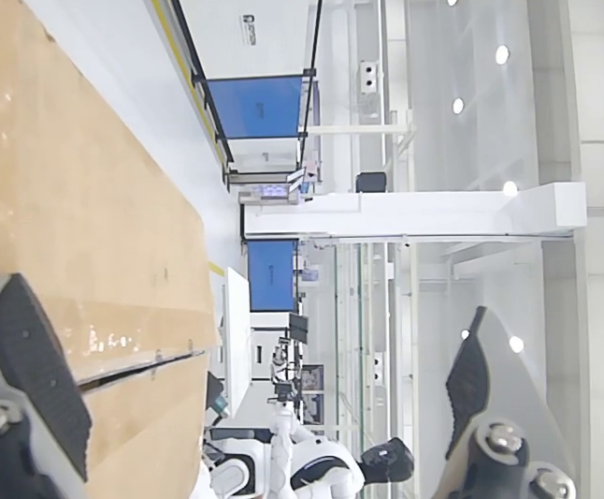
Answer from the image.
(1) Which of point (352, 96) and point (75, 302) is at the front, depth-wise?
Solution: Point (75, 302).
(2) Need depth of point (21, 364) from the camera. Answer in metres.
Solution: Approx. 0.08 metres.
(3) Any idea how far point (395, 323) is from point (359, 401)? Answer in metres.
Solution: Approx. 1.23 metres.
(4) So how far away from us is point (369, 261) in this picture? Answer in metres.
Solution: Approx. 6.67 metres.
(5) how far between point (21, 364) and point (436, 254)
Answer in metres.
Solution: Approx. 6.56 metres.
(6) Please tell me the depth of point (395, 323) as seen from the camera. Answer in metres.
Solution: Approx. 6.37 metres.
